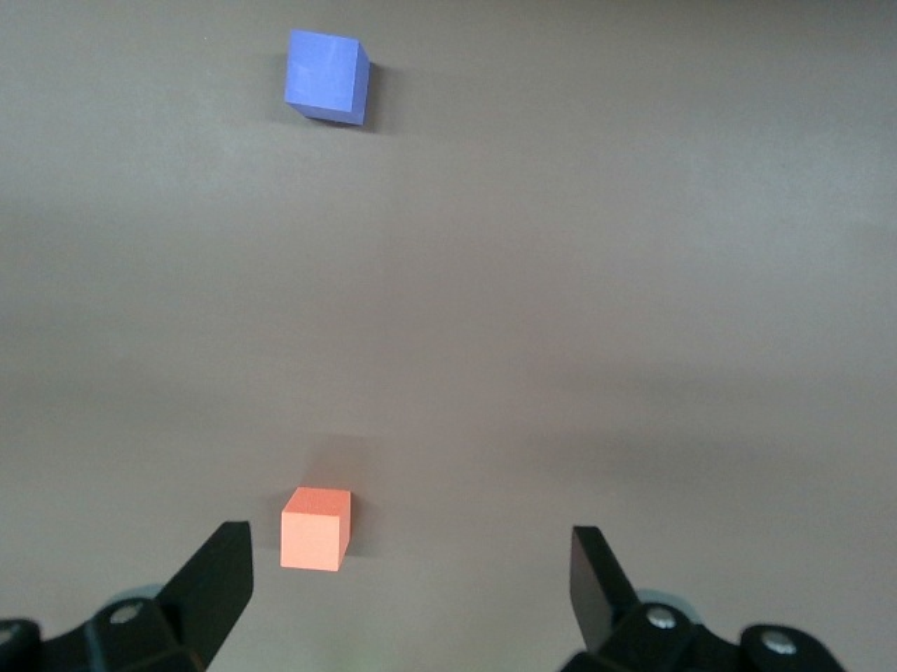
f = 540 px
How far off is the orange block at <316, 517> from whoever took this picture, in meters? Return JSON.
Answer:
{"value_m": 0.553}
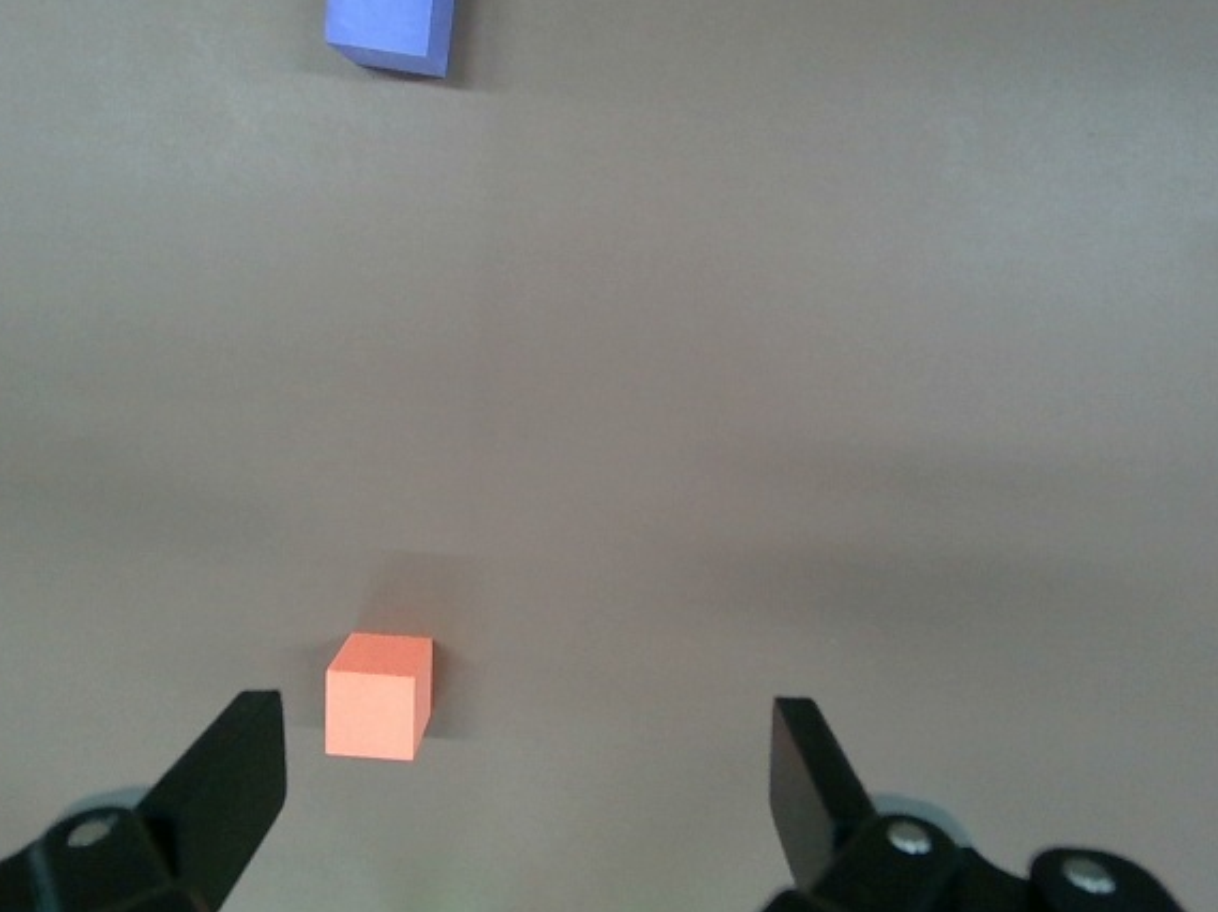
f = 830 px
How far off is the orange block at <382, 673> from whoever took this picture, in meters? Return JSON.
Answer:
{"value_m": 0.556}
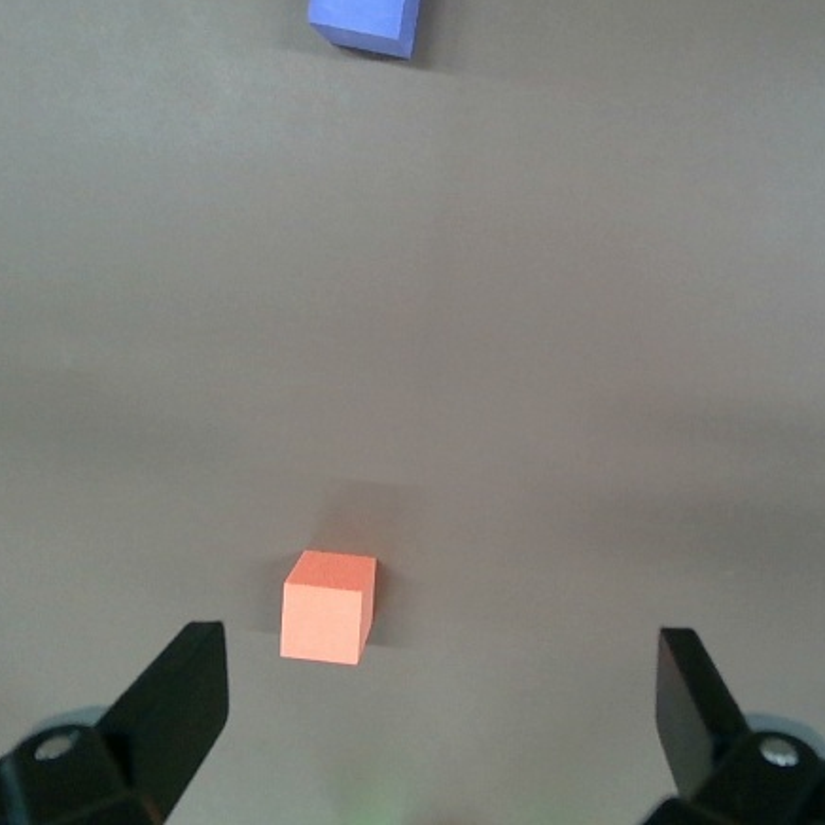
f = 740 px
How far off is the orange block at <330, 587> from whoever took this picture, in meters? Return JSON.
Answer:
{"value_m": 0.555}
